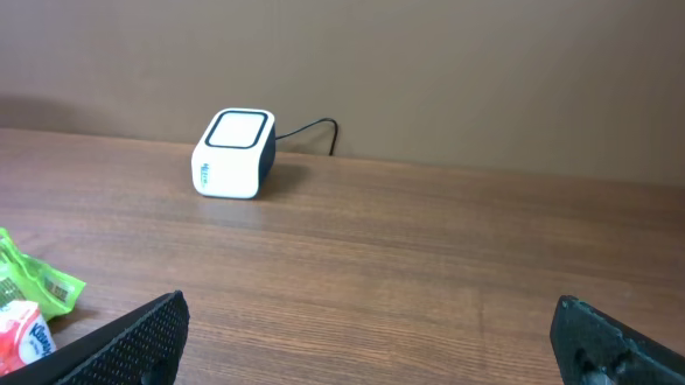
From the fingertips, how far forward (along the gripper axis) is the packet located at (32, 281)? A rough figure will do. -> About 0.18 m.
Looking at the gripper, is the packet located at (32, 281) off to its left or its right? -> Left.
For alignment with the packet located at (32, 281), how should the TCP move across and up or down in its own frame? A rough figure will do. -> Left 0.29 m, down 0.14 m.
